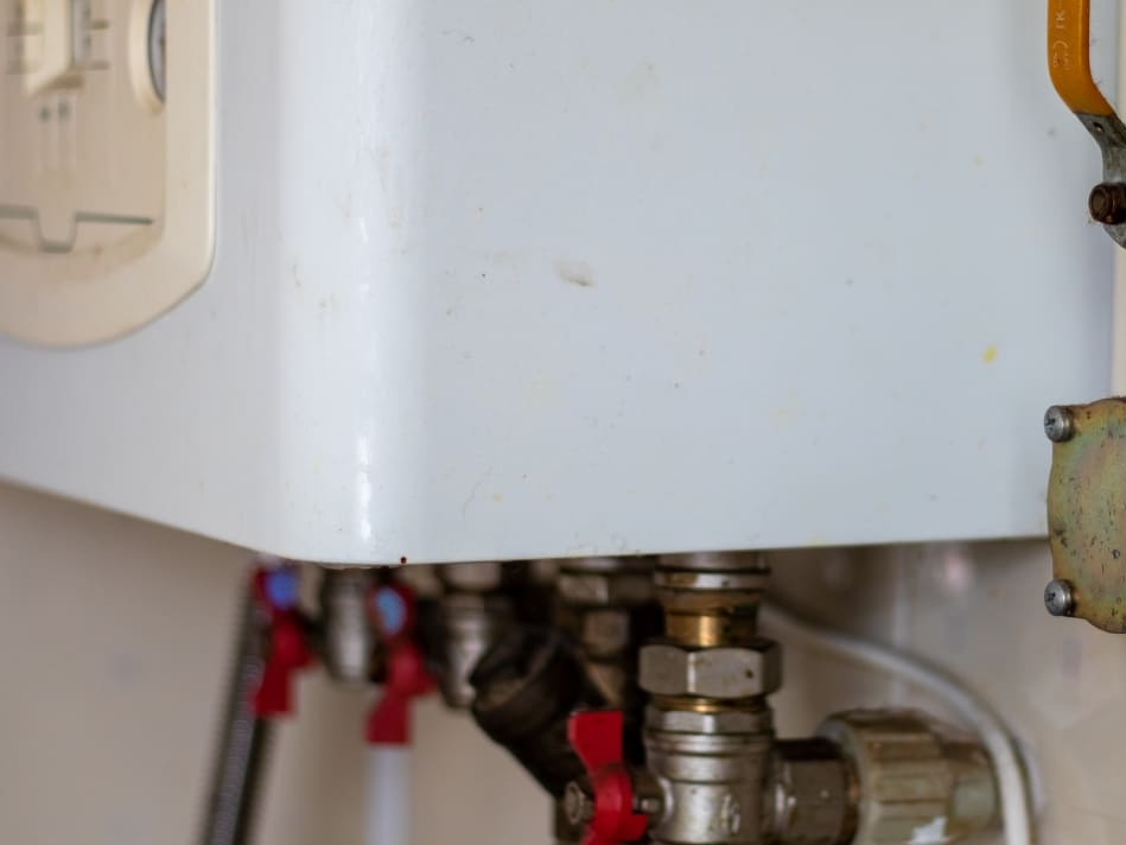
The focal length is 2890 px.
Does the red valve handle at (398, 665) have a width larger than 3.1 centimetres?
[A] Yes [B] No
[B] No

Please tell me the depth of the red valve handle at (398, 665) as seen from the camera.
[A] 66 centimetres [B] 94 centimetres
[B] 94 centimetres

What's the physical length of the hex nut at (711, 669)? A rough figure will do.
4 centimetres

Actual length of the red valve handle at (398, 665), please.
[A] 24 centimetres [B] 11 centimetres [C] 2 centimetres [D] 5 centimetres
[D] 5 centimetres

